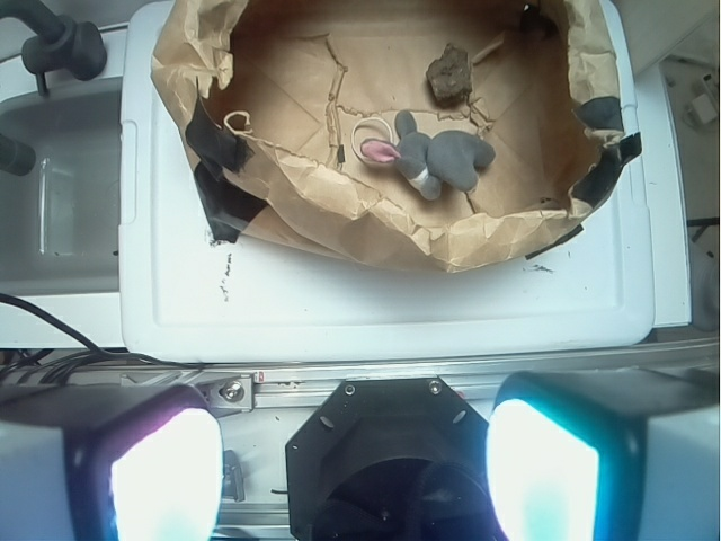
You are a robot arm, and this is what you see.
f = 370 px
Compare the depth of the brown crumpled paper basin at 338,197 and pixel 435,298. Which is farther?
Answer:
pixel 435,298
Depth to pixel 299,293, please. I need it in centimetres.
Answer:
30
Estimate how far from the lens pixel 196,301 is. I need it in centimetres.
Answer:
30
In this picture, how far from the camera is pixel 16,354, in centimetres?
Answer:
32
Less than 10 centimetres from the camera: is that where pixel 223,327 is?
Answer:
Nope
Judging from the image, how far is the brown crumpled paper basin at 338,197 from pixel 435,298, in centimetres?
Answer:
15
